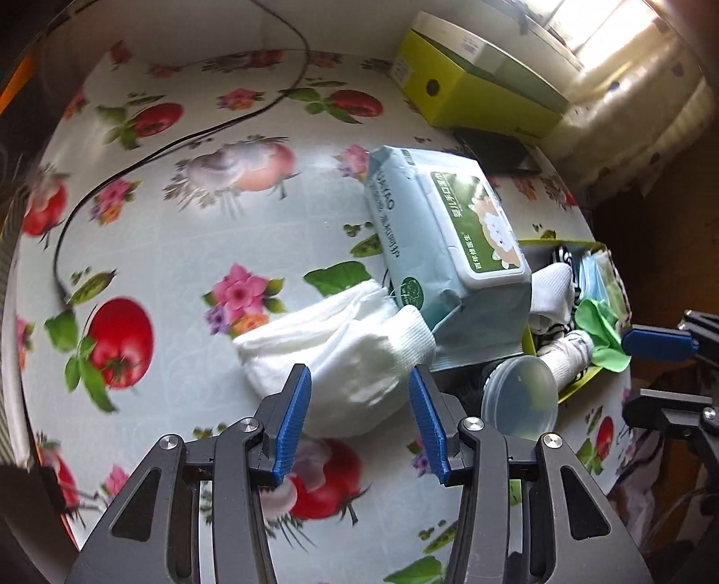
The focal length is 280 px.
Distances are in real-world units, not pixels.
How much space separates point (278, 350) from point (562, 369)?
22.1cm

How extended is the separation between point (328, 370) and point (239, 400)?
0.08 m

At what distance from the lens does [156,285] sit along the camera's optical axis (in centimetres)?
16.3

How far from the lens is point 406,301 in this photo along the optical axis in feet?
0.60

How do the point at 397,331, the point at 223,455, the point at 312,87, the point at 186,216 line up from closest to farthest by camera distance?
the point at 223,455 → the point at 397,331 → the point at 186,216 → the point at 312,87

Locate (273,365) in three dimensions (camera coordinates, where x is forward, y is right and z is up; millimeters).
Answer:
(152, -49, -36)

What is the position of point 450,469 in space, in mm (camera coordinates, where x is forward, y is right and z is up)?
(64, 26, -47)

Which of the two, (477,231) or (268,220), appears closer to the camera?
(477,231)

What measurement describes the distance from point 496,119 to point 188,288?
435mm

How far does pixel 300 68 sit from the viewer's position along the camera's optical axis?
0.928 ft

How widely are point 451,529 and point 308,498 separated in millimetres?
126

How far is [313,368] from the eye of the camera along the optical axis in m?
0.13

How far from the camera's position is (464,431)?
0.07 m

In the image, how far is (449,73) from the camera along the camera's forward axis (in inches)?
9.17

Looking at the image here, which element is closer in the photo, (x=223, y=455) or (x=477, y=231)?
(x=223, y=455)

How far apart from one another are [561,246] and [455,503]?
0.947 ft

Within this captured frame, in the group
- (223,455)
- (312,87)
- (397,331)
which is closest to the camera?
(223,455)

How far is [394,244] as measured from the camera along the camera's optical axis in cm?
19.1

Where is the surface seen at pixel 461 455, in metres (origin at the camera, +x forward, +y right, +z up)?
(0.068, 0.031, -0.045)

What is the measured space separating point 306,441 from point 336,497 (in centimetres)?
4.8

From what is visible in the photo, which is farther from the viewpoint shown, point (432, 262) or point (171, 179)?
point (171, 179)

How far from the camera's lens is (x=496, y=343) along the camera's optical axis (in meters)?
0.19

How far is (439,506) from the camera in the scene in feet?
0.55
